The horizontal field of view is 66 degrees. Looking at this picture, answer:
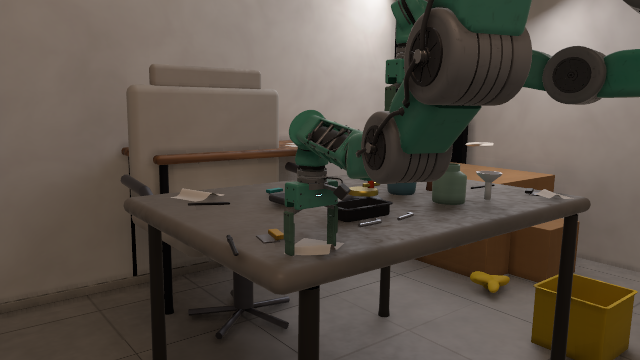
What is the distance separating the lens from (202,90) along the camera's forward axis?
2.497 meters

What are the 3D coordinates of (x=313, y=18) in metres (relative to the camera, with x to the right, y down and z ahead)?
(-0.045, -1.128, 3.450)

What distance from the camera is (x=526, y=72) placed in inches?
21.01

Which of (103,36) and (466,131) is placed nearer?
(103,36)

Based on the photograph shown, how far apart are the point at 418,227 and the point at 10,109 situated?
2.132 m

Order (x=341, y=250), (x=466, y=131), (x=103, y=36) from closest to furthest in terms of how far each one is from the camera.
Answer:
(x=341, y=250) < (x=103, y=36) < (x=466, y=131)

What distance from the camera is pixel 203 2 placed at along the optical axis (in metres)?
2.939

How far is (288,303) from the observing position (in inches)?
104.34

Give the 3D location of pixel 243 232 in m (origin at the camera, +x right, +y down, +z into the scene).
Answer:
(-0.189, 0.130, 1.222)

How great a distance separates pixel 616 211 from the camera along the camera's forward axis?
10.847 ft

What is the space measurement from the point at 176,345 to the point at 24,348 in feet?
2.115

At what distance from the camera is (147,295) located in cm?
273.2

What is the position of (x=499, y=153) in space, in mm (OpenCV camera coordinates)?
(1433, -212, 3944)

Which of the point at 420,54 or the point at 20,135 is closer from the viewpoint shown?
the point at 420,54

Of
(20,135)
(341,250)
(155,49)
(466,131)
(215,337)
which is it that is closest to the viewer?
(341,250)

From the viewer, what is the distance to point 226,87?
2.596 m

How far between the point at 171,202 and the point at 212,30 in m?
1.737

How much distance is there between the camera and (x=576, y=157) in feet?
11.416

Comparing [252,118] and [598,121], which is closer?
[252,118]

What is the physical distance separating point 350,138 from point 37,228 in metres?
2.334

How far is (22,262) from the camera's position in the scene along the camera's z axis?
8.262 ft

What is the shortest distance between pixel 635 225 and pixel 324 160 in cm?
301.8

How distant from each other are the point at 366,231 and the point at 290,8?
2459 millimetres
